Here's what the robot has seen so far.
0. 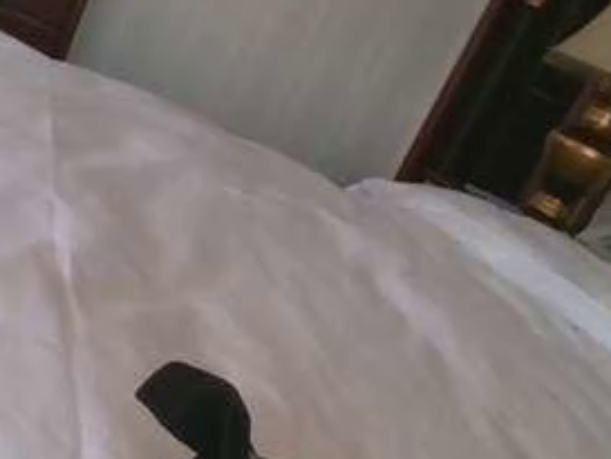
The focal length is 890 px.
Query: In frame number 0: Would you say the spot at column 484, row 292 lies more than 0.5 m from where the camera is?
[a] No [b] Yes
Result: b
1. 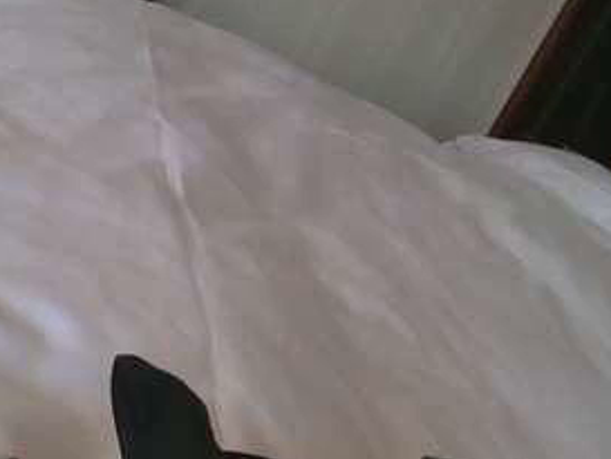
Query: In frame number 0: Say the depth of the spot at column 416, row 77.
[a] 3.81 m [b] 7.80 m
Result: a
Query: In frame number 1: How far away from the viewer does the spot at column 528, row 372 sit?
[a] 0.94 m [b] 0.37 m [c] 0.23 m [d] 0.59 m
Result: d
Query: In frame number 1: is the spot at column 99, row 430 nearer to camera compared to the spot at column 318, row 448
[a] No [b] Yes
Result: b
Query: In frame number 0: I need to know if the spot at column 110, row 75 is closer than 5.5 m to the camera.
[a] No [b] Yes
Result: b
